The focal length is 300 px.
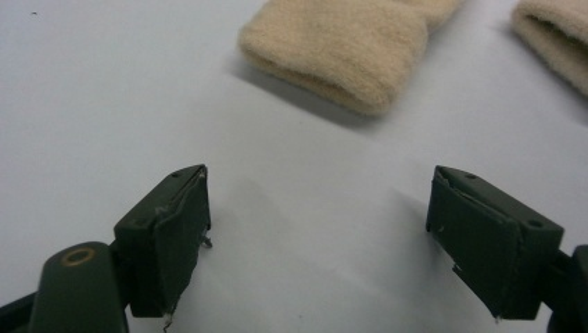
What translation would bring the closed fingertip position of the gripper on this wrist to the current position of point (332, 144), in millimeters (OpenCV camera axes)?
(7, -15, 10)

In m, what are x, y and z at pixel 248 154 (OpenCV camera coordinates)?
(-0.018, -0.005, 0.119)

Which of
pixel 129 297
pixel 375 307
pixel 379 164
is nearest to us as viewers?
pixel 129 297

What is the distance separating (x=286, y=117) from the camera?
12.9 cm

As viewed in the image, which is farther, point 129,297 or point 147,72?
point 147,72

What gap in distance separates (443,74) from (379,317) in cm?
11.5

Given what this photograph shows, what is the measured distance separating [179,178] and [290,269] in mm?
46

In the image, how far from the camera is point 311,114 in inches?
5.11

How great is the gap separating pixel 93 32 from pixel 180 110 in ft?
0.24

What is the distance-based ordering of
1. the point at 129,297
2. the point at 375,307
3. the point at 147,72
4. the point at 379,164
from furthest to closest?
the point at 147,72
the point at 379,164
the point at 375,307
the point at 129,297

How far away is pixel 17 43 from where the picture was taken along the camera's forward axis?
5.77 inches

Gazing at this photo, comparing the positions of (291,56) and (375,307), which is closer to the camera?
(375,307)

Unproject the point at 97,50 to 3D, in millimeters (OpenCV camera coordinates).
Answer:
(-96, -56, 146)

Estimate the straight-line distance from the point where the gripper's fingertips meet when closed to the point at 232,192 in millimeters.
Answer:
32

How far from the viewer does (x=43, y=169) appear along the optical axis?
114 millimetres

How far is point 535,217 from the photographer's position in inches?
2.46

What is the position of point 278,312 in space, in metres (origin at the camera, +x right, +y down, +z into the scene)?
(-0.005, 0.045, 0.092)

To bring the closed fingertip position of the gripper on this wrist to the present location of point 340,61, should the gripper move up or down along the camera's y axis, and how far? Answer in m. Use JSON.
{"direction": "up", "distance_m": 0.046}

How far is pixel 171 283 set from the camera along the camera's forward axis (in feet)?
0.22

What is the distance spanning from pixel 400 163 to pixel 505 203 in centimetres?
5.3

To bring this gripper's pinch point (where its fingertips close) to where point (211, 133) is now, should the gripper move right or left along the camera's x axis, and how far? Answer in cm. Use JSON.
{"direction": "left", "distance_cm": 4.2}

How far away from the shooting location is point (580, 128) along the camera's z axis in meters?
0.13

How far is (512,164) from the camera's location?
0.400 ft

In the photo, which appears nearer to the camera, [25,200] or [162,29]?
[25,200]

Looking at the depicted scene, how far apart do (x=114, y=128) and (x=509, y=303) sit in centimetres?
14.2

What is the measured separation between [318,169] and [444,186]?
47 millimetres

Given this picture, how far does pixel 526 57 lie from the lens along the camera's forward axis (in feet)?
0.51
